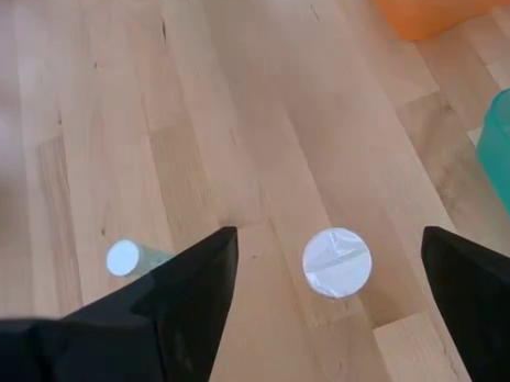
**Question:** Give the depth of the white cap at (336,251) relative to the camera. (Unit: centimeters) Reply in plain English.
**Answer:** 23.7 cm from the camera.

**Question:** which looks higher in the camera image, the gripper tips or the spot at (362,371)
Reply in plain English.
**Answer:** The gripper tips are higher in the camera image.

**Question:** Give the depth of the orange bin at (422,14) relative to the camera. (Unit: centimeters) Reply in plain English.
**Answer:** 32.2 cm from the camera.

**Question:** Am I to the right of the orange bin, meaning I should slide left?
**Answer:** nope

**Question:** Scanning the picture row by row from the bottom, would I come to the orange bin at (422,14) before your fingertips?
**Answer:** Nope.

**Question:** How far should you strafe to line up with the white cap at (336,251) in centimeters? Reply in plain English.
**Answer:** It comes to 1.5 cm to the right.

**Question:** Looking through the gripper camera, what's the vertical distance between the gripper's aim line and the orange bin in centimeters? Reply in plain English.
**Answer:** Roughly 8.6 cm up.

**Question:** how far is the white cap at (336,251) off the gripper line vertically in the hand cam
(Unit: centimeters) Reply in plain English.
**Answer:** 7.0 cm down in the wrist view.

